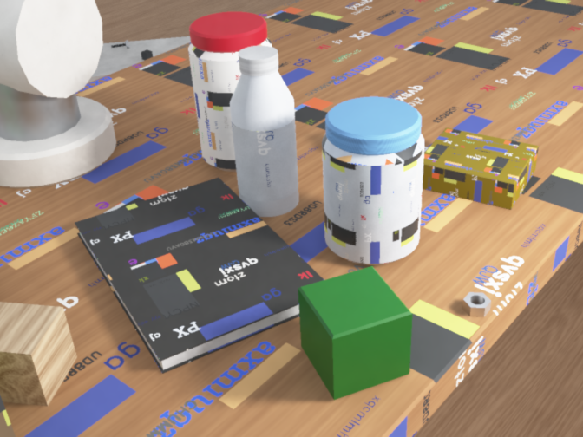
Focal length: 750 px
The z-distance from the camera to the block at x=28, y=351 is 431 millimetres.
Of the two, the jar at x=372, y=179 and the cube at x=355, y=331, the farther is the jar.
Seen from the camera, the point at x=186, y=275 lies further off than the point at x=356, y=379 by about 96 millimetres.
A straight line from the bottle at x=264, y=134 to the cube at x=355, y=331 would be 209 millimetres long.
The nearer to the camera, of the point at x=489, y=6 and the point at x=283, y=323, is the point at x=283, y=323.
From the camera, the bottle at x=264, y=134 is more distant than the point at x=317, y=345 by 130 millimetres.
